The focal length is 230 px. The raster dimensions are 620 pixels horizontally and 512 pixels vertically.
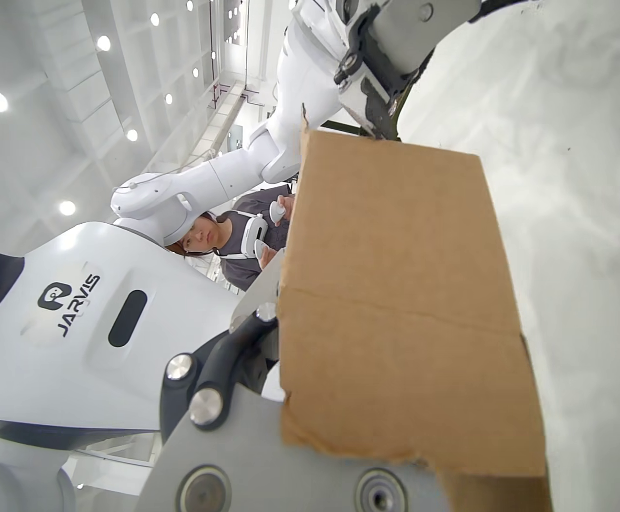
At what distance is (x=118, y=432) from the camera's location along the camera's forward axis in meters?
0.26

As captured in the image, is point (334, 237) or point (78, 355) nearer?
point (334, 237)

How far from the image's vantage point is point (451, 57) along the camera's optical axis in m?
0.33

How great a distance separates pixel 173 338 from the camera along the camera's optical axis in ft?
0.98

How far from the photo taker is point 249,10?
16.061 ft

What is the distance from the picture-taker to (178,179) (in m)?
0.43

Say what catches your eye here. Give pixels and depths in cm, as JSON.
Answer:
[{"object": "carton", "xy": [398, 292], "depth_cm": 7.0}]

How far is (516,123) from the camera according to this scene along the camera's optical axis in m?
0.23

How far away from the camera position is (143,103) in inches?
167.13

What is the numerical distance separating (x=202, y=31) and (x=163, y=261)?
756.1cm

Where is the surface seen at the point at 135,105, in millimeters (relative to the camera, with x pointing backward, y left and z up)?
(-4068, 3400, 2919)

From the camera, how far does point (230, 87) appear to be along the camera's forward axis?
601.3 cm

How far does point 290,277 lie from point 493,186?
299 mm

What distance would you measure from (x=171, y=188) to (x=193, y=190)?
0.126 ft

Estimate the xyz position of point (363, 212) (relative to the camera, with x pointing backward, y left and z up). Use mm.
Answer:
(-84, -19, 16)

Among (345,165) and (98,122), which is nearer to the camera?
(345,165)

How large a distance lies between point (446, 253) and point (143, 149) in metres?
6.16

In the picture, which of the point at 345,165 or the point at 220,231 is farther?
the point at 220,231
